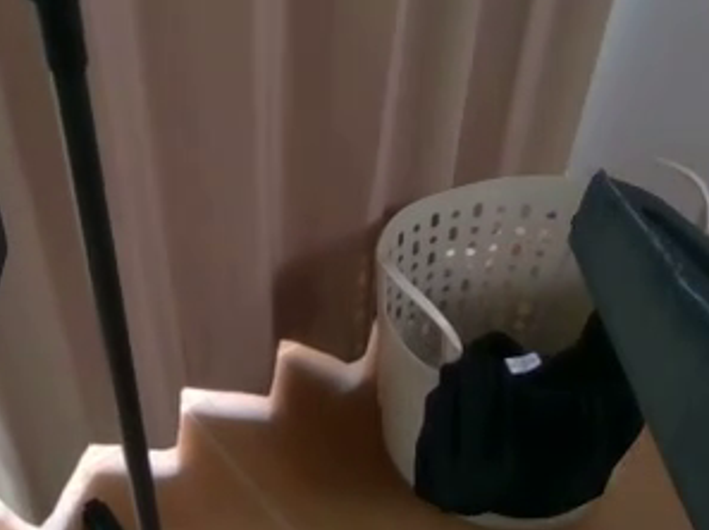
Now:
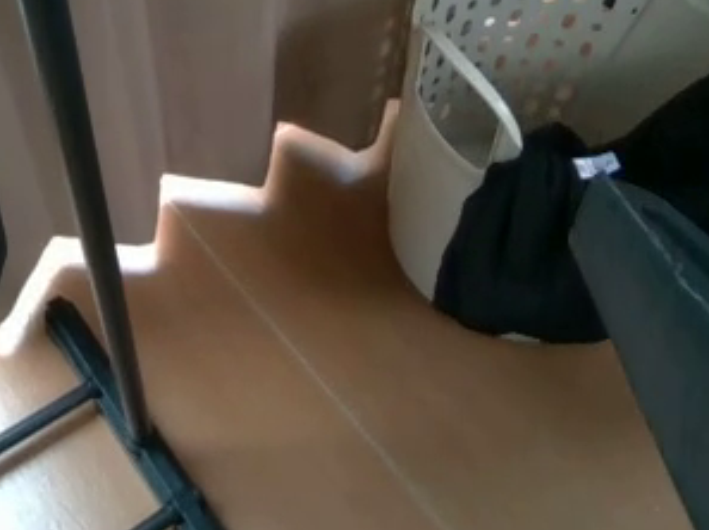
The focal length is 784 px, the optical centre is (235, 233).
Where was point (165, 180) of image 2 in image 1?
[185, 392]
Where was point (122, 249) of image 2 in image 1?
[151, 450]
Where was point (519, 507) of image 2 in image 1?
out of view
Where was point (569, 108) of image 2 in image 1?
[531, 320]
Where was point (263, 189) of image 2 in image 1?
[270, 398]
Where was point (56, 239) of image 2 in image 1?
[93, 447]
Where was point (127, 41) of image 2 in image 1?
[155, 279]
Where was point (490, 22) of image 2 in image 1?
[451, 253]
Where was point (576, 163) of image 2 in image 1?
[507, 362]
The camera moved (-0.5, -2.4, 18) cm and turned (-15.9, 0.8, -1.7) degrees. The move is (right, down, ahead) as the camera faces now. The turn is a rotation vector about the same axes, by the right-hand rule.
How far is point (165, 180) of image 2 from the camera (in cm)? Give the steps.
Match in image 1: (185, 392)
Lens distortion: small
Without the rotation = (185, 392) rotated by (15.9, -0.8, 1.7) degrees = (173, 171)
Shift in y = 171 - 180 = -9 px, too small to triangulate
Depth by eye: about 108.5 cm
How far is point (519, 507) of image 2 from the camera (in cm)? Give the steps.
Match in image 1: out of view, so can't triangulate
Depth by eye: about 81.2 cm
